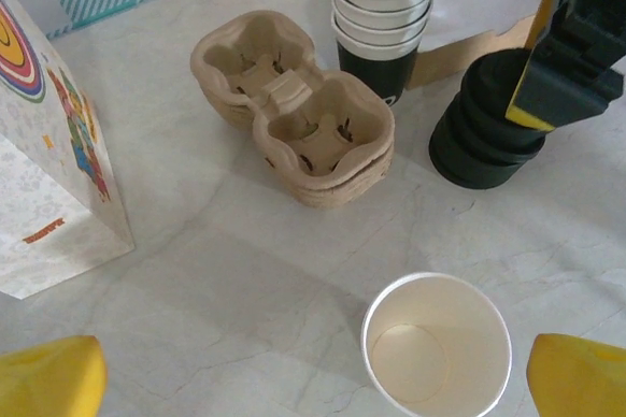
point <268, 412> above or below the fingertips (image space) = below
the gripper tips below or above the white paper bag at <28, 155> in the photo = below
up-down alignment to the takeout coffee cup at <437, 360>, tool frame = down 19.9 cm
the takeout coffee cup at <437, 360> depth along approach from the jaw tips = 18.4 cm
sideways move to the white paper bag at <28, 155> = left 17.9 cm
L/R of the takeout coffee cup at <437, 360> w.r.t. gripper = right
